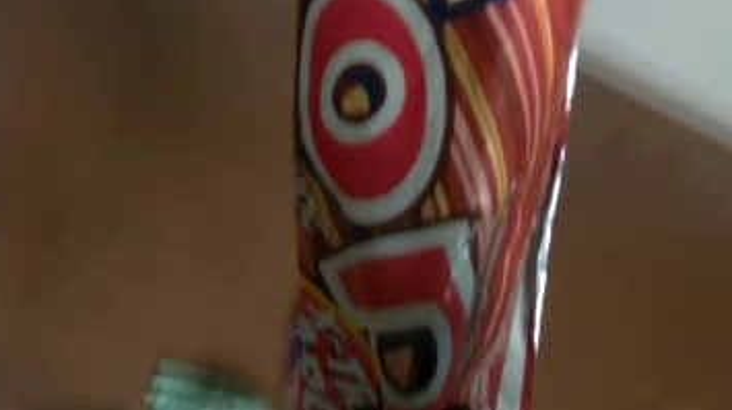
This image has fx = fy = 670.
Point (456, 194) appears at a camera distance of 3.2 inches.
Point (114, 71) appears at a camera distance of 16.1 inches.
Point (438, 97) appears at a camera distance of 3.2 inches.
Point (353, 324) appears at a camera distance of 3.5 inches.
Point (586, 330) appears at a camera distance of 21.7 inches.
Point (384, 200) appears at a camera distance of 3.2 inches.
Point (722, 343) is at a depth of 25.2 inches.
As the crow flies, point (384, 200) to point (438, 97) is 0.6 inches.
